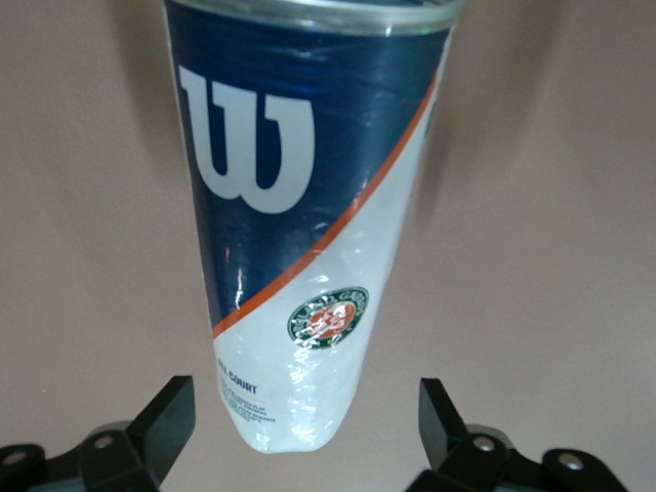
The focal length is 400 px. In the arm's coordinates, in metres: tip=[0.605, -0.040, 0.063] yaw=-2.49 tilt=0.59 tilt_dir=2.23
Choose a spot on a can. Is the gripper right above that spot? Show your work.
Can: pixel (305, 96)
Where the gripper would land: (306, 400)
Error right in the image ≈ 0.008 m
Error up in the image ≈ 0.126 m
Image right, in the arm's axes = (cos(yaw), sin(yaw)) = (cos(-2.49), sin(-2.49)) = (-0.795, -0.606)
Image up, in the arm's axes = (-sin(yaw), cos(yaw)) = (0.606, -0.795)
Move = error right × image right + error up × image up = 0.008 × (-0.795, -0.606) + 0.126 × (0.606, -0.795) = (0.070, -0.105) m
Goal = tip + move = (0.605, -0.040) + (0.070, -0.105) = (0.675, -0.145) m
Length of the move = √(0.070² + (-0.105)²) = 0.126 m
Lined up (within 0.02 m)? 0.126 ≥ 0.02, so no
